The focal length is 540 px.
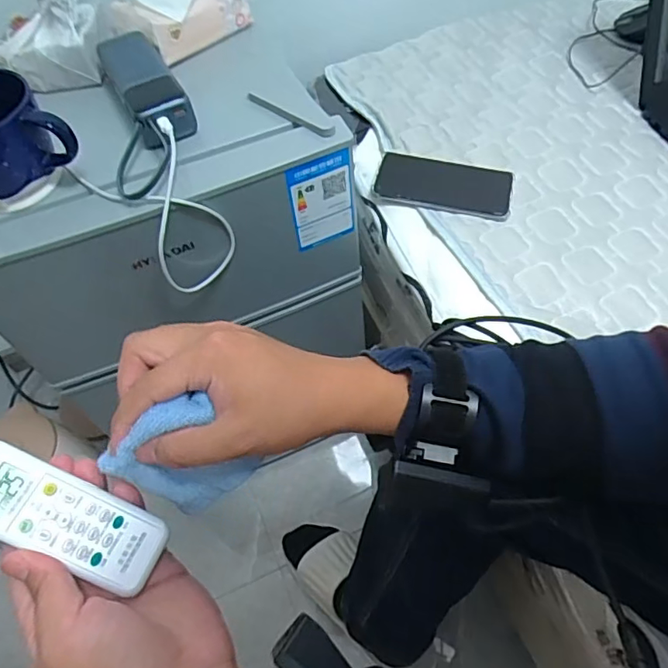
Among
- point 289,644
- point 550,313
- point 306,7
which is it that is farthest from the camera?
point 306,7

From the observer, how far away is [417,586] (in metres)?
0.580

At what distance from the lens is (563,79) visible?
0.776 meters

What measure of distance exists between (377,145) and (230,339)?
1.644ft

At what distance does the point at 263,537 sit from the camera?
3.012 ft

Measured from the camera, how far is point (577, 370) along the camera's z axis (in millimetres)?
340

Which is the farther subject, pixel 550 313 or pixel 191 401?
pixel 550 313

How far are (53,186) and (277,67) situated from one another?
298mm

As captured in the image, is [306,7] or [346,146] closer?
[346,146]

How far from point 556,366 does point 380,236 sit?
1.161 ft

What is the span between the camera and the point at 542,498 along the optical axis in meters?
0.357

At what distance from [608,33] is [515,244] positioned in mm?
480

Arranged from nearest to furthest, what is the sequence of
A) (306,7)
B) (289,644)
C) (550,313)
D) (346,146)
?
(289,644), (346,146), (550,313), (306,7)

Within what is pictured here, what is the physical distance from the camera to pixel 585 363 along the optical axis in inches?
13.43

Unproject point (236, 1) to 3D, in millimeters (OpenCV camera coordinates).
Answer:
(-112, -384, 618)

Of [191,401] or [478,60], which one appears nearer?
[191,401]

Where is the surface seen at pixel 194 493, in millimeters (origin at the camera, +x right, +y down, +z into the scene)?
(-93, 106, 355)

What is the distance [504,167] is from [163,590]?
0.602 meters

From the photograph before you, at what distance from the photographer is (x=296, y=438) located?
0.325 metres

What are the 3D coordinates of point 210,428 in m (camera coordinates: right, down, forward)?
(-0.072, 0.055, 0.313)

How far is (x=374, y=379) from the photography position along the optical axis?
337 mm

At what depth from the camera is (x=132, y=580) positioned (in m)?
0.322

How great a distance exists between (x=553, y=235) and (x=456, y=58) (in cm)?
37.1
